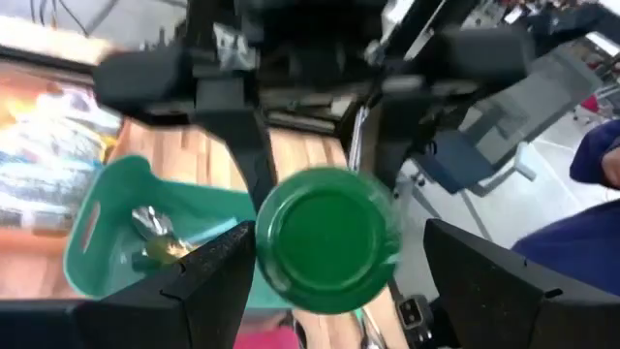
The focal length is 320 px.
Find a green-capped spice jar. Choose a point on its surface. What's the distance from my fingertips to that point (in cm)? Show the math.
Where the fingertips would meet: at (341, 232), depth ≈ 11.0 cm
Green-capped spice jar: at (327, 228), depth ≈ 9.0 cm
Ahead = object depth − fingertip depth = 9.0 − 11.0 = -2.0 cm
Right of the fingertips ≈ -0.6 cm
Down from the fingertips ≈ -0.5 cm
Distance = √(ahead² + right² + down²) = √((-2.0)² + (-0.6)² + (-0.5)²) = 2.1 cm
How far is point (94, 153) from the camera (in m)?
0.426
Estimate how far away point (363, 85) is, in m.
0.148
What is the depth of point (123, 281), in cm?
39.7
